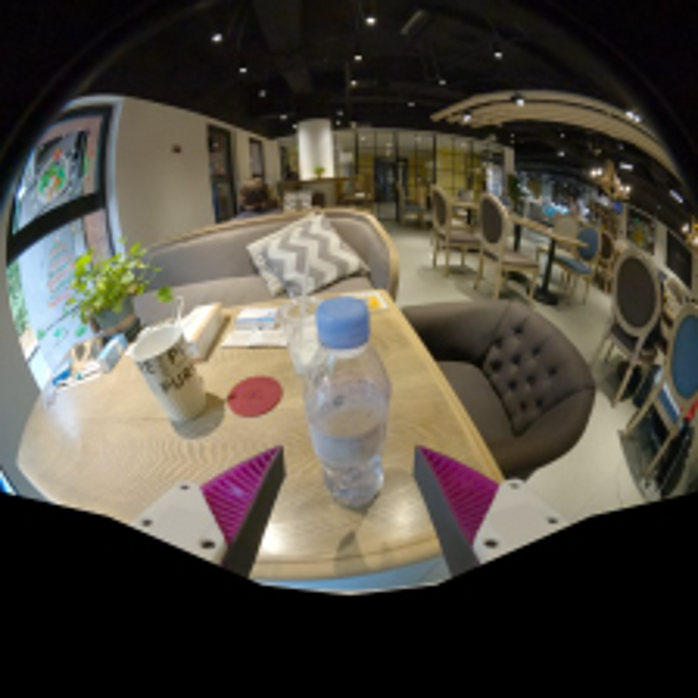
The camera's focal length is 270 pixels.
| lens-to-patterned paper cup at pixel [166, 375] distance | 30.4 cm |
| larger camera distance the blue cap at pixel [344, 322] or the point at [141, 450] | the point at [141, 450] |
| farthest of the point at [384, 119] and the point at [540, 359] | the point at [384, 119] |
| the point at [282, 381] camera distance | 43.5 cm |
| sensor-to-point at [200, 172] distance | 245.7 cm |
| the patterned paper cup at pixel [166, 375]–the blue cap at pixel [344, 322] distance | 29.8 cm |
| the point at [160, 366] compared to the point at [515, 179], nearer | the point at [160, 366] |
